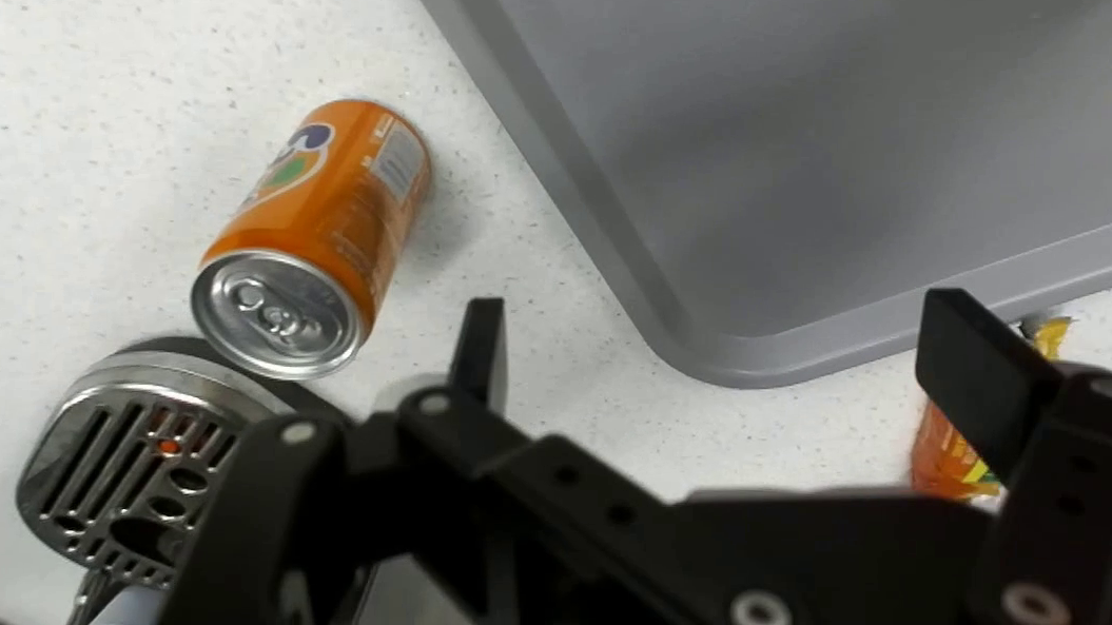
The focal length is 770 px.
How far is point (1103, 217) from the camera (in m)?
0.319
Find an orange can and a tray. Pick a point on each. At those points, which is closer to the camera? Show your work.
Orange can: at (301, 257), depth ≈ 22.9 cm
Tray: at (854, 78), depth ≈ 29.0 cm
Compare the depths: 22.9 < 29.0
Closer: orange can
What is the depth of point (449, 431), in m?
0.104
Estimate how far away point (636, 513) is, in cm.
8.3
